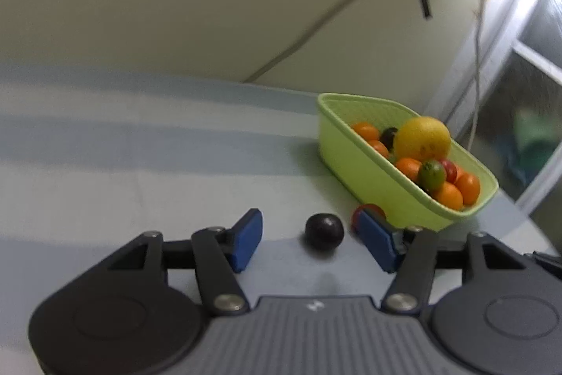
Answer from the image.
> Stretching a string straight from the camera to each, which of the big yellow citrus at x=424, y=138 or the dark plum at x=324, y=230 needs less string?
the dark plum
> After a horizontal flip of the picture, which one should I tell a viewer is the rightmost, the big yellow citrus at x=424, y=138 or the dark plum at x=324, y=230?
the dark plum
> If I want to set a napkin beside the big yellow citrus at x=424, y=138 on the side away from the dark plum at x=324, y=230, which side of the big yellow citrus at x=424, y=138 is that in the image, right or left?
right
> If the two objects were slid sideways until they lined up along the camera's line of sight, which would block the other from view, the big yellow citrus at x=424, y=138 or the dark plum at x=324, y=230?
the dark plum
